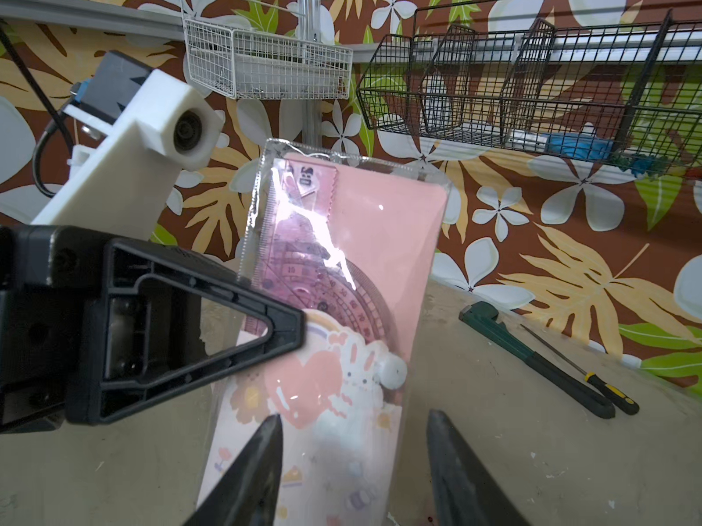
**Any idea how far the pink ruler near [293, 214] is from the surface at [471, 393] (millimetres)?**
about 375 mm

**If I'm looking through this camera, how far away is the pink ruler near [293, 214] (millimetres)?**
about 132 mm

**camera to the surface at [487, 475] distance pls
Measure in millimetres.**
about 70 mm

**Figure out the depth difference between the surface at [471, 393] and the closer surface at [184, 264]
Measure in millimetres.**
about 281 mm

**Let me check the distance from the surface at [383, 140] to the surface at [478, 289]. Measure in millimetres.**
about 362 mm

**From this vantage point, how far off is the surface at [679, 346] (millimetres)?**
about 431 mm

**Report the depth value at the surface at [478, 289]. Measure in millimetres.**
about 616 mm

